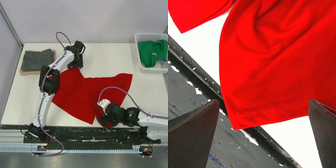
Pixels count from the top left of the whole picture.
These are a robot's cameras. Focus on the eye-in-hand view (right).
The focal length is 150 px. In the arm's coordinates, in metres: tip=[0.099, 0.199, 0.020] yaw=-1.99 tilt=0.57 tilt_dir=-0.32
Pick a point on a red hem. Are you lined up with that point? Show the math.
Red hem: pixel (274, 119)
Where the gripper would land: (264, 96)
Error right in the image ≈ 0.013 m
Error up in the image ≈ -0.028 m
Image right, in the arm's axes = (cos(yaw), sin(yaw)) = (cos(-1.99), sin(-1.99)) = (-0.407, -0.913)
Image up, in the arm's axes = (-sin(yaw), cos(yaw)) = (0.913, -0.407)
Move = error right × image right + error up × image up = 0.013 × (-0.407, -0.913) + (-0.028) × (0.913, -0.407) = (-0.031, 0.000) m
New position = tip + move = (0.099, 0.199) + (-0.031, 0.000) = (0.068, 0.199) m
Length of the move = √((-0.031)² + 0.000²) = 0.031 m
Lined up (within 0.02 m)? 0.031 ≥ 0.02, so no
